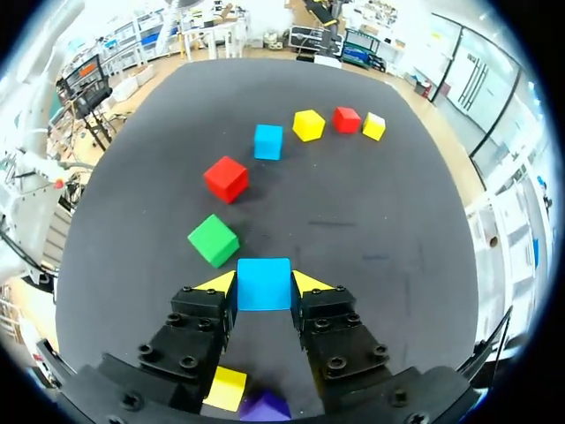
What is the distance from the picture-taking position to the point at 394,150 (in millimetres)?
252

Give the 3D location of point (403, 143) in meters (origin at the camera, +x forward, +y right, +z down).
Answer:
(0.267, 0.246, -0.115)

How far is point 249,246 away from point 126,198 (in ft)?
0.562

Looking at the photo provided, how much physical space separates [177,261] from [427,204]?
0.334 meters

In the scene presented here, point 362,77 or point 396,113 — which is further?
point 362,77

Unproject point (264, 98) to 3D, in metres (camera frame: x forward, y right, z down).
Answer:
(0.293, -0.011, -0.191)

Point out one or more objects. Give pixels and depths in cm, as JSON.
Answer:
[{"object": "blue cube", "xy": [264, 284], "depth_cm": 9.9}, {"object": "red cube", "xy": [225, 177], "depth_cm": 17.1}, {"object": "green cube", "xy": [212, 239], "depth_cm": 14.2}]

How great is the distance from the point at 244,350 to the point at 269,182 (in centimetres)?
17.3

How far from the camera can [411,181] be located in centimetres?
22.4

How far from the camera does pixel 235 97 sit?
292 mm

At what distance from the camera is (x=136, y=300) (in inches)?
5.24

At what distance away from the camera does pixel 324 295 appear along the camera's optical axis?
0.073 m

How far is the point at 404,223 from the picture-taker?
0.622 ft

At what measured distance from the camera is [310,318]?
0.211 feet

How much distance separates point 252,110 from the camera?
27.2 cm

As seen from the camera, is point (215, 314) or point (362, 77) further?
point (362, 77)

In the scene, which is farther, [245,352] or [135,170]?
[135,170]

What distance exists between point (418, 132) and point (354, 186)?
0.285m
